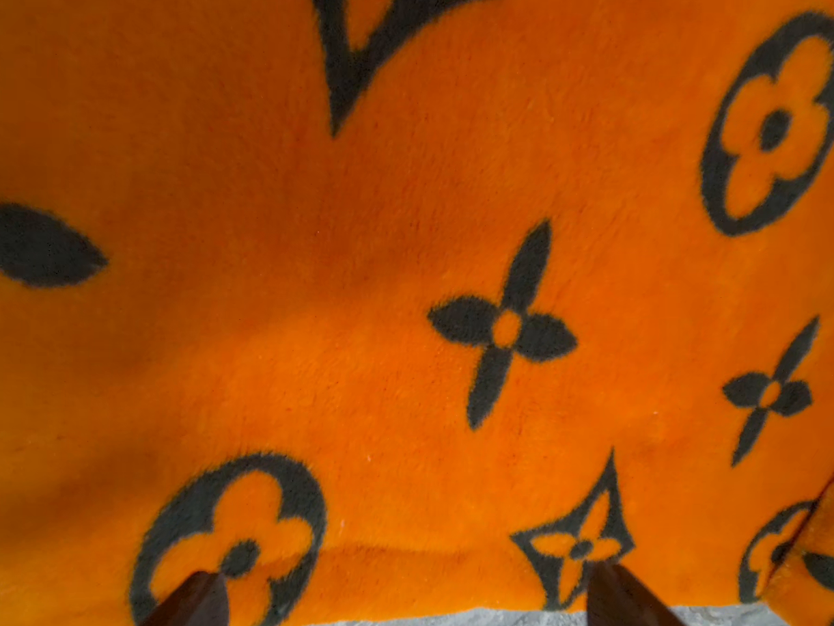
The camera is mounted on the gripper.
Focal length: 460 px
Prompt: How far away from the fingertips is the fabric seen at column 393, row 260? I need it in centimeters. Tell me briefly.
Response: Approximately 6.8 cm.

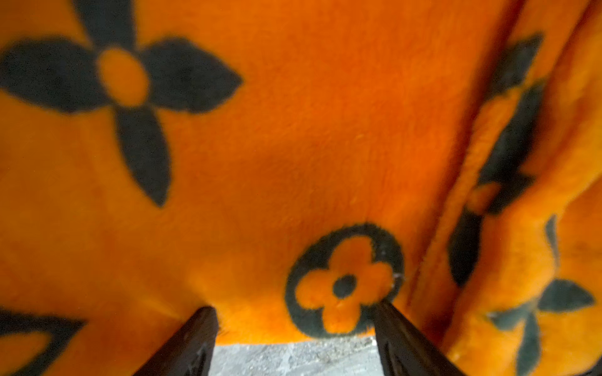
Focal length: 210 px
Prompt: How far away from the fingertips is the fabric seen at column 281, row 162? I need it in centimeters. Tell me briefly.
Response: Approximately 6.5 cm.

